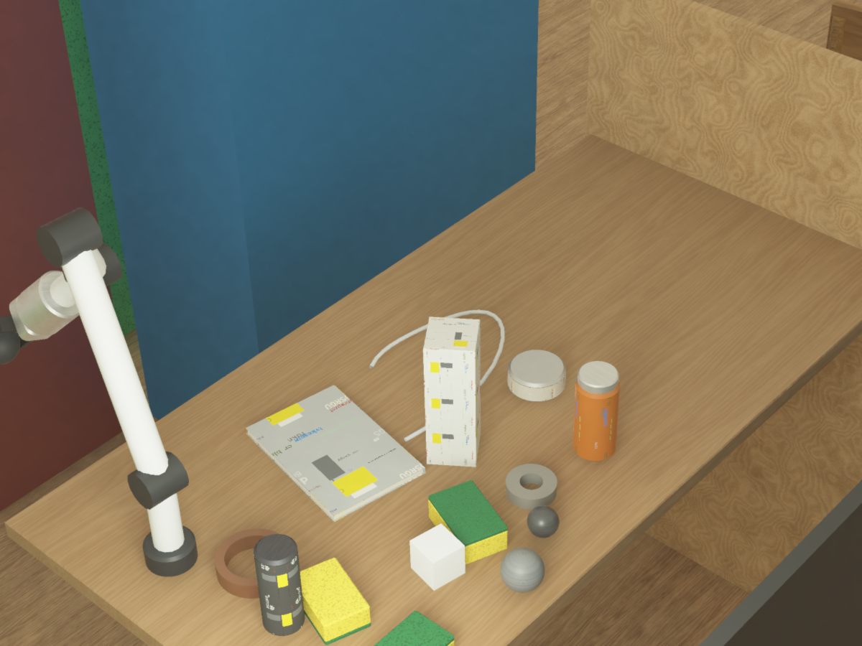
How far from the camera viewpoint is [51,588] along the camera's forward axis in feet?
10.881

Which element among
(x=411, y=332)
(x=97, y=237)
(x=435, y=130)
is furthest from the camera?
(x=435, y=130)

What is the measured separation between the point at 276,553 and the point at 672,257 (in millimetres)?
969

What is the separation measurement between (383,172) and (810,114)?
1.011 meters

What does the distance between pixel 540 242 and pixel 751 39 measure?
46.7 cm

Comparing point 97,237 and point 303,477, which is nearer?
point 97,237

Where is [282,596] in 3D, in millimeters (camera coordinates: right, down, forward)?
(-180, 333, 1992)

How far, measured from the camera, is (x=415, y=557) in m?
2.101

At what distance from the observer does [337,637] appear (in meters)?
2.029

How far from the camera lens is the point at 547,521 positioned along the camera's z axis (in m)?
2.136

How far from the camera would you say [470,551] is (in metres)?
2.116

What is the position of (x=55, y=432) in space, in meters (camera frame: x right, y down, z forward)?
(-0.805, 0.235, 3.517)

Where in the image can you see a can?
(279, 584)

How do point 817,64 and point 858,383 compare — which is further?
point 858,383

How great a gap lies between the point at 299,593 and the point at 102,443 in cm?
173.1

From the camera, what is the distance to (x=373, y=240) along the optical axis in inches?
133.65

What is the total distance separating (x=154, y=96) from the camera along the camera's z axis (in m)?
3.063

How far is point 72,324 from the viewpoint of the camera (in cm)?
342.2

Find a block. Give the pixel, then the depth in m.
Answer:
(437, 556), 2.072 m
